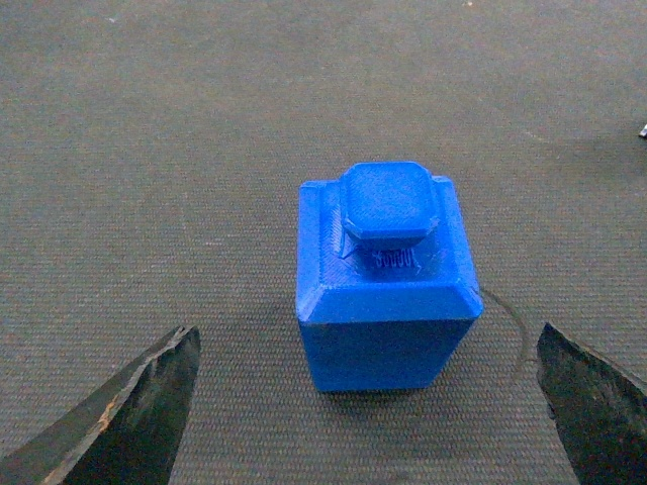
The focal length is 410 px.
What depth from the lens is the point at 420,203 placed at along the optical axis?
0.328ft

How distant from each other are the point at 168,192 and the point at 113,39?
0.188 m

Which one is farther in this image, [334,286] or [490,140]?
[490,140]

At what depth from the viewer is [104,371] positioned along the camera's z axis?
16.9cm

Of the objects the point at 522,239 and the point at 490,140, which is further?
the point at 490,140

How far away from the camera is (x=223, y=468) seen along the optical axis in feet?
0.486

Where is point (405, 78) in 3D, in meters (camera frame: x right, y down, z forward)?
(0.051, -0.123, 0.286)

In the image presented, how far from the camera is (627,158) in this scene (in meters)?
0.233

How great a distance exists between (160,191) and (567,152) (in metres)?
0.234

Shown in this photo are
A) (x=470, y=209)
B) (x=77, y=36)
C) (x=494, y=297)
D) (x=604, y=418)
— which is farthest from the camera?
(x=77, y=36)

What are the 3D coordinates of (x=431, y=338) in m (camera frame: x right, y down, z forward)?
(0.027, 0.024, 0.113)

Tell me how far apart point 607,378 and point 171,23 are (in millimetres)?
385

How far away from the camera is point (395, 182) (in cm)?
10.3

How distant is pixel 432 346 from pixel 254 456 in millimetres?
82

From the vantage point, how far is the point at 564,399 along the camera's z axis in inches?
3.59

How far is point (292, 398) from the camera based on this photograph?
16.1 cm

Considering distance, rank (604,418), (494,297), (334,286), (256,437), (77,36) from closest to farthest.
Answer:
(604,418), (334,286), (256,437), (494,297), (77,36)

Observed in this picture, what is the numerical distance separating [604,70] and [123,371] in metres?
0.345

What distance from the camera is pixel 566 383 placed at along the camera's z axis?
3.57 inches

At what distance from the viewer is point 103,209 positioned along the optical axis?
218 mm

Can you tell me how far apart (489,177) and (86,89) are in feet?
0.898

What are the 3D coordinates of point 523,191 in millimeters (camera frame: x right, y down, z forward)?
(102, -33, 221)

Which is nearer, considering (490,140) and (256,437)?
(256,437)
